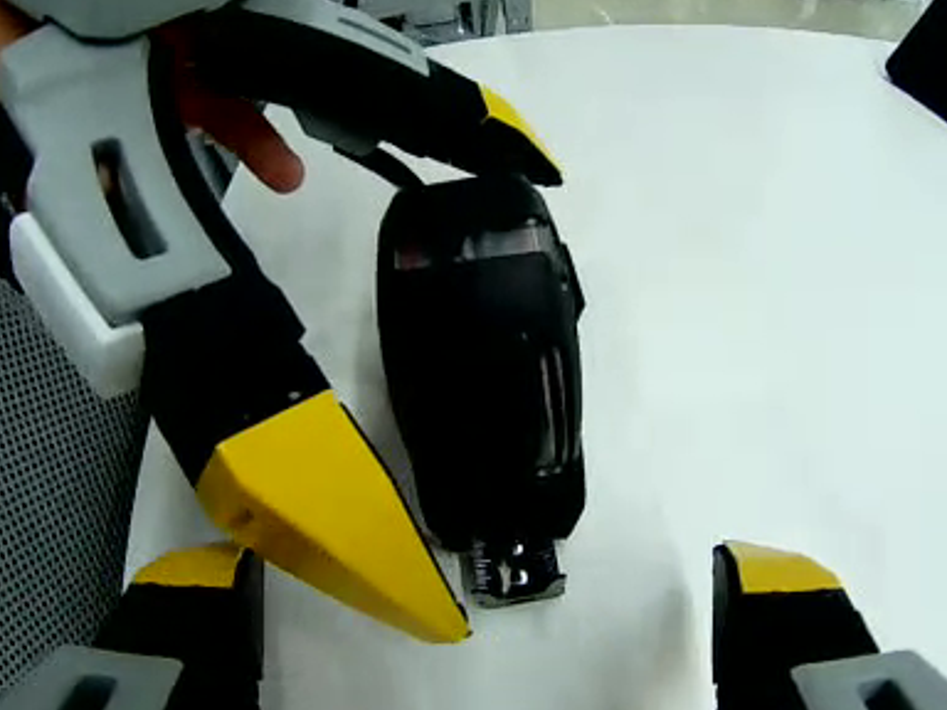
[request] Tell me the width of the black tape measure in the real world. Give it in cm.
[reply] 4.3
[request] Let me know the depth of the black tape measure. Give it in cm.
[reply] 10.7
